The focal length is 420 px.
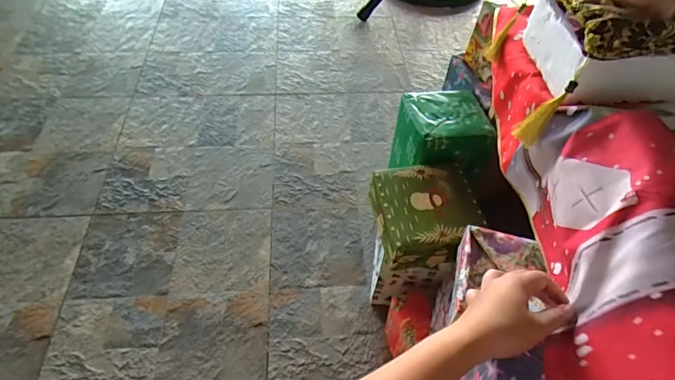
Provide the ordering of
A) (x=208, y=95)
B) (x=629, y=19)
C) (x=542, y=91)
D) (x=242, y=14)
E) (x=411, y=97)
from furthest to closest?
(x=242, y=14), (x=208, y=95), (x=411, y=97), (x=542, y=91), (x=629, y=19)

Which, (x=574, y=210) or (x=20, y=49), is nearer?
(x=574, y=210)

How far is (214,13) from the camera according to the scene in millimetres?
1534

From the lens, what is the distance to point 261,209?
990 mm

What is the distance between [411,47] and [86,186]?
1.078m

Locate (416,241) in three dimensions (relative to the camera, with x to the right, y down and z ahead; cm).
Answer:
(11.6, 7.5, 61.0)

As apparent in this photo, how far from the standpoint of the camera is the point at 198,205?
994 millimetres

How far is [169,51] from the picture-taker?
4.573 ft

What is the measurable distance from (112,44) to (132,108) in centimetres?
37.6

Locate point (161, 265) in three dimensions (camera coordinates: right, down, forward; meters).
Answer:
(-0.378, 0.162, 0.890)

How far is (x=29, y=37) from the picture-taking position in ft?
4.890

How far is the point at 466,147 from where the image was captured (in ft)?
2.331

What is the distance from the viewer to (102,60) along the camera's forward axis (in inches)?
53.91

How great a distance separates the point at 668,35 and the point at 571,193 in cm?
18.3

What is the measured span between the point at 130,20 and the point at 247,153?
32.75 inches

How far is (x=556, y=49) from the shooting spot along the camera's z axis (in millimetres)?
484

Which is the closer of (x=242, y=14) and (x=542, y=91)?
(x=542, y=91)

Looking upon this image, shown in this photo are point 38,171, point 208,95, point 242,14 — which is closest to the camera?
point 38,171

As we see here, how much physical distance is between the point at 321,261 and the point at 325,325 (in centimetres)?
14.2

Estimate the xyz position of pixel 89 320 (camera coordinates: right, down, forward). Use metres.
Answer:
(-0.486, 0.255, 0.813)

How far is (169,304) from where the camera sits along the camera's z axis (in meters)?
0.836

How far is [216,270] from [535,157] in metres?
0.662
